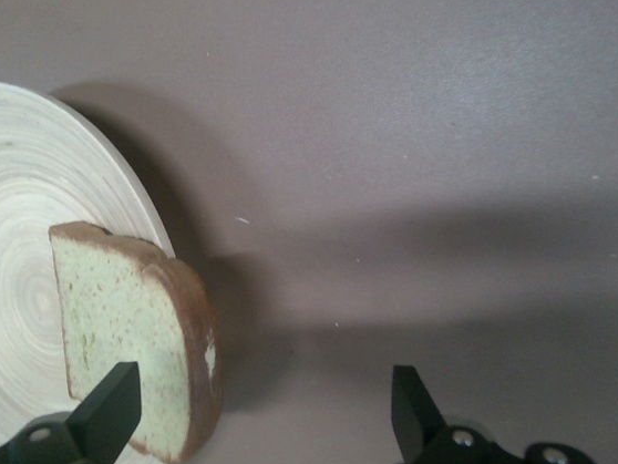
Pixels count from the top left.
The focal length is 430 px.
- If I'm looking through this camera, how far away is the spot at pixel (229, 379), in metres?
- 0.270 m.
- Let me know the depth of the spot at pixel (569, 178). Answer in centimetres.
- 18.8 cm.
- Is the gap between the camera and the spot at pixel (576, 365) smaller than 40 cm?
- Yes.
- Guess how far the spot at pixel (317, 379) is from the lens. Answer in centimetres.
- 24.8 cm.
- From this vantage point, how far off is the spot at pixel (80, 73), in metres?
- 0.277 m.
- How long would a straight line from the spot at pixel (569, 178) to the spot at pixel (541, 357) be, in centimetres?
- 8.3 cm.
